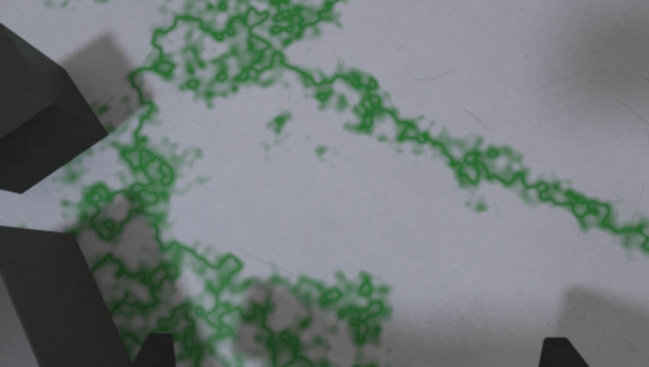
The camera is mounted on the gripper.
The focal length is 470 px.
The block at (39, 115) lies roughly 4.4 inches from the fingertips.
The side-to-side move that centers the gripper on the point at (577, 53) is 3.2 inches to the right.
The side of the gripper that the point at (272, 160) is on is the left.
